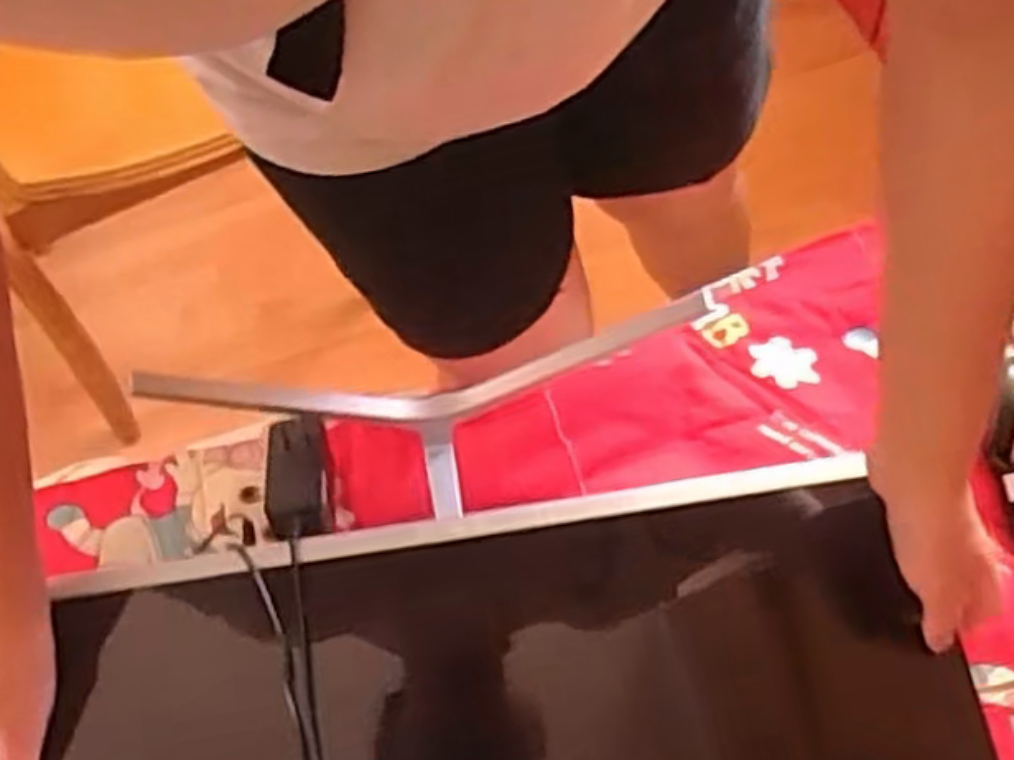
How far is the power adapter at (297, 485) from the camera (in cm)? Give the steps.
Edge pixels: (293, 416), (298, 538)
Physical size: about 7.3 cm
Size in the image = sqrt((298 - 293)^2 + (538 - 416)^2) = 122 px
Focal length: about 1080 px
Depth = focal length * physical size / size in the image = 1080 * 7.3 / 122 = 64.6 cm
